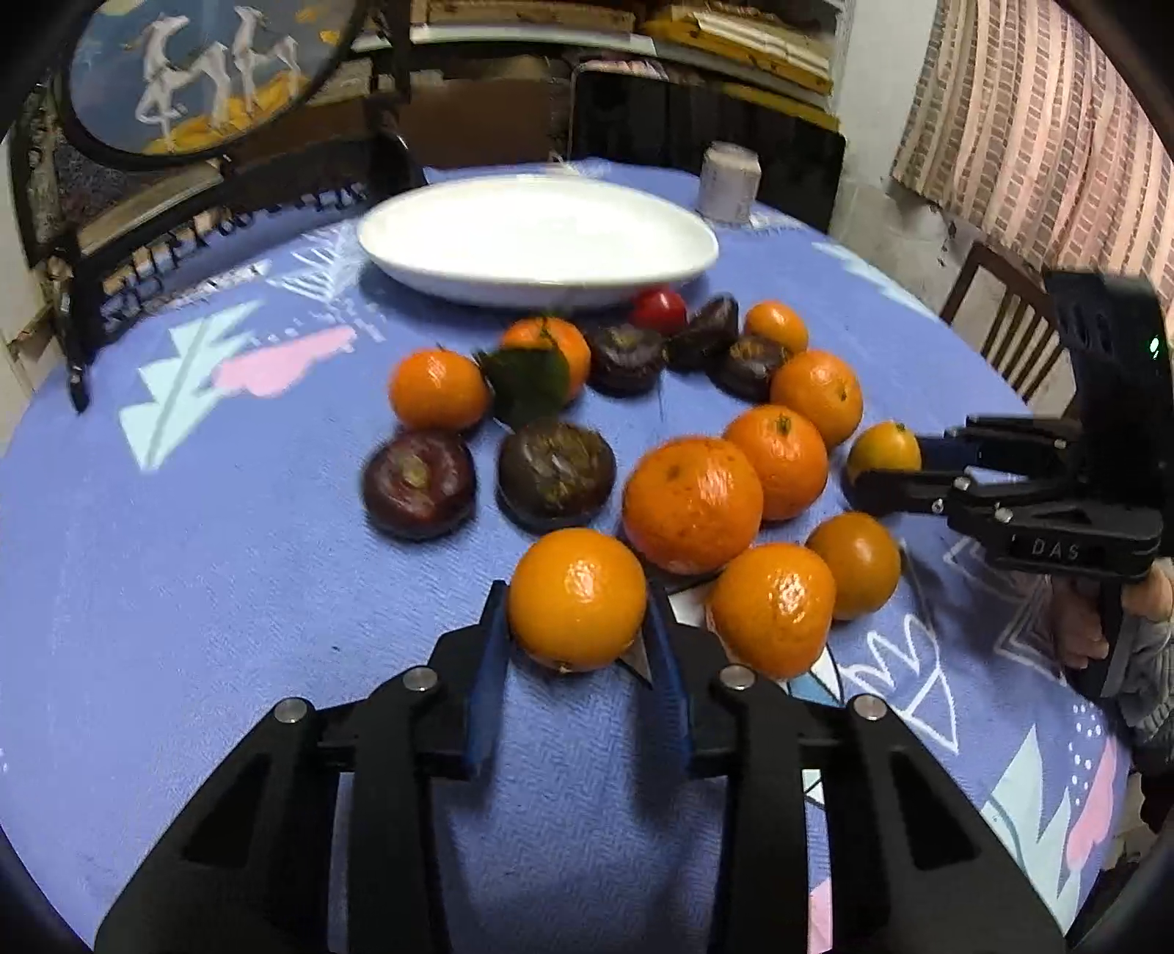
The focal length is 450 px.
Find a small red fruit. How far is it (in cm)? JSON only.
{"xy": [658, 310], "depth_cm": 22.2}
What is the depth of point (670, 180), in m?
0.539
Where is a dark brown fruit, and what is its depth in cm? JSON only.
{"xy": [422, 478], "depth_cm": 13.9}
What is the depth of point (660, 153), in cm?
93.8
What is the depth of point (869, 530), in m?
0.126
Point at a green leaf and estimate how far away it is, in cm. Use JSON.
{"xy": [527, 379], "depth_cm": 16.3}
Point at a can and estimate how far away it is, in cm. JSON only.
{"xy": [731, 173], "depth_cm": 37.9}
